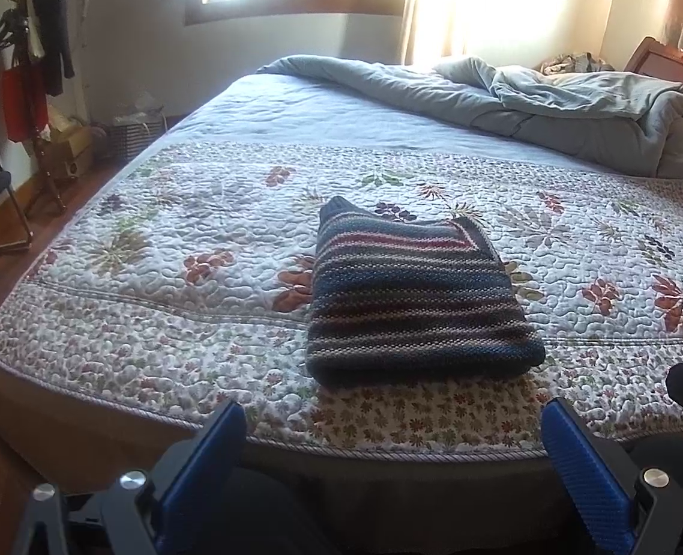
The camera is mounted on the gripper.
Prompt: Is distance camera to the point at (271,160) smaller than 2000 mm?
(A) Yes (B) No
Response: (A)

Prompt: nearer the camera? the bed at (94,416) or the floral quilt at (634,272)
(A) the floral quilt (B) the bed
Response: (B)

Prompt: Depth of the rumpled grey duvet at (544,98) from the viewer?
(A) 977 mm (B) 1861 mm (C) 6753 mm (D) 3545 mm
Response: (A)

Prompt: Along the viewing direction, how far away is the striped knit sweater at (418,296)?
(A) 223 mm (B) 392 mm (C) 127 mm
Response: (B)

Prompt: Report the depth value at the point at (263,311).
(A) 453 mm (B) 219 mm
Response: (A)

